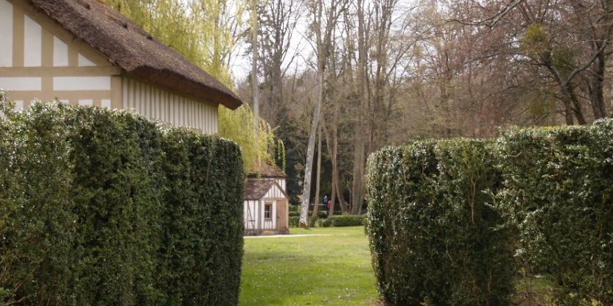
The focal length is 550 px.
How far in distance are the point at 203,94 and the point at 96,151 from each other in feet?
24.1

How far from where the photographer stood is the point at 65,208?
3656 millimetres

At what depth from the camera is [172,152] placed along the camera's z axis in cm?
560

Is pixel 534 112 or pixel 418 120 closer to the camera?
pixel 534 112

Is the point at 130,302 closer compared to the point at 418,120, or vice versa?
the point at 130,302

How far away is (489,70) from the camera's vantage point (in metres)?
13.2

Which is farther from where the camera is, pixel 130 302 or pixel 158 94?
pixel 158 94

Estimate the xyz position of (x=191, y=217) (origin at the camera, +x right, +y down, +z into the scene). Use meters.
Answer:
(-1.25, 0.70, 5.95)

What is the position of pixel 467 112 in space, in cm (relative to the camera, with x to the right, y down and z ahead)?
(438, -109, 1507)

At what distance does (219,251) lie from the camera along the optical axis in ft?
22.7

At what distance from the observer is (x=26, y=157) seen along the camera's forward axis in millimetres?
3385

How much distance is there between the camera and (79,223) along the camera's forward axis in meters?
3.87

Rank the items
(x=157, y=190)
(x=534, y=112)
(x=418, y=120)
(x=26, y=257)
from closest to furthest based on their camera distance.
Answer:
(x=26, y=257) → (x=157, y=190) → (x=534, y=112) → (x=418, y=120)

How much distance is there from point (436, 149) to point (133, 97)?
4.67 metres

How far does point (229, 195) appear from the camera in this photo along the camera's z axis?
288 inches

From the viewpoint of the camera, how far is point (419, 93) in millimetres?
31128

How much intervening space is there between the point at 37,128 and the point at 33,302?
1.12 meters

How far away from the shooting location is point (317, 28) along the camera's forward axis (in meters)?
31.1

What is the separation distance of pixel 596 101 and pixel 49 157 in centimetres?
1255

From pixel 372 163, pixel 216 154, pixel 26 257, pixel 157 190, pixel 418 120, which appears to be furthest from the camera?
pixel 418 120

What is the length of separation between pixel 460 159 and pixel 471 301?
6.28 feet

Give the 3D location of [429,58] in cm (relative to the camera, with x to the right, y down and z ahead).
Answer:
(663, -509, 2969)

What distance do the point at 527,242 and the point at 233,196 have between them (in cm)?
377
